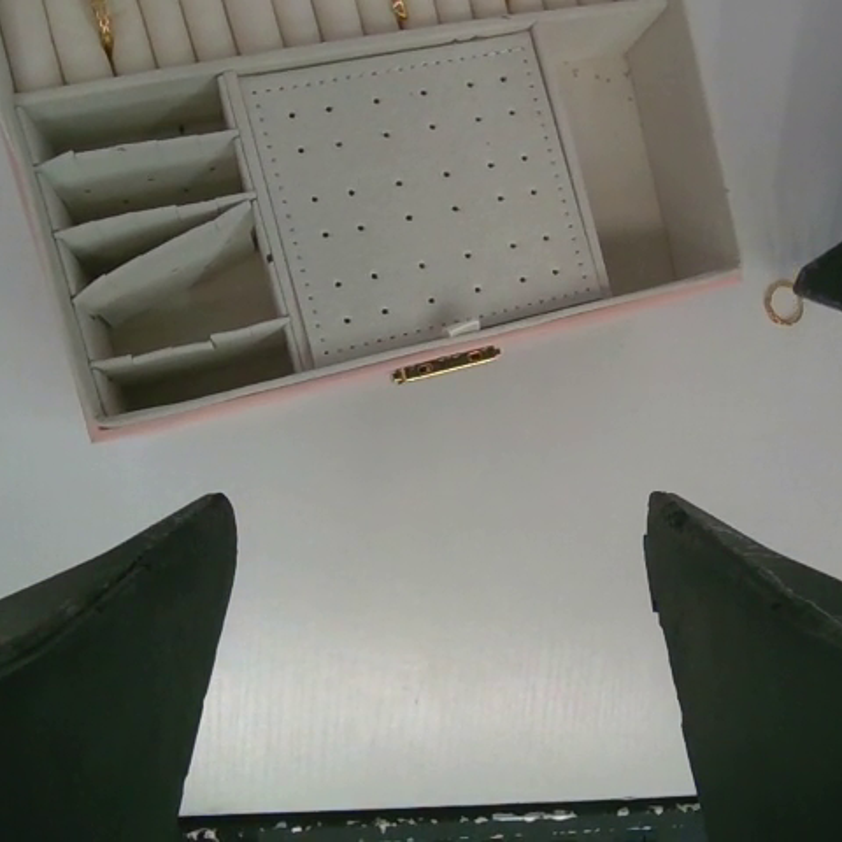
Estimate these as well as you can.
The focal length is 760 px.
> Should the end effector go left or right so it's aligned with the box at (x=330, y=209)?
left
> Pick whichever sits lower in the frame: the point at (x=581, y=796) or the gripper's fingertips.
the point at (x=581, y=796)
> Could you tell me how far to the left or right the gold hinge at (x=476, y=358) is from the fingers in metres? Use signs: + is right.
0.012
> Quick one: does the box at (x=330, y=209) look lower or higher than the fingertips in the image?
higher
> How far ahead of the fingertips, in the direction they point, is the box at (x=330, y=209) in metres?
0.126
